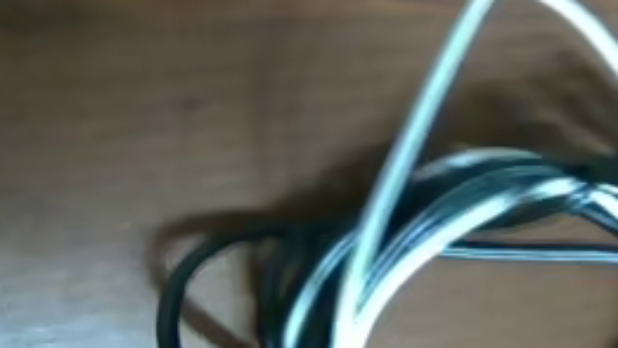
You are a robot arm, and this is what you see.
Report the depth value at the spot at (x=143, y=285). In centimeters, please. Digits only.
16.7
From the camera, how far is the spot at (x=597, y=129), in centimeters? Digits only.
20.4
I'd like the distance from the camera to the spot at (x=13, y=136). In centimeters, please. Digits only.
15.7
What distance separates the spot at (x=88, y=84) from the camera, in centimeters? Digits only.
16.1
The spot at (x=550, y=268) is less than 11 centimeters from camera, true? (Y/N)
N
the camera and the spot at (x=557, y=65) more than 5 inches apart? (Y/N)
Y
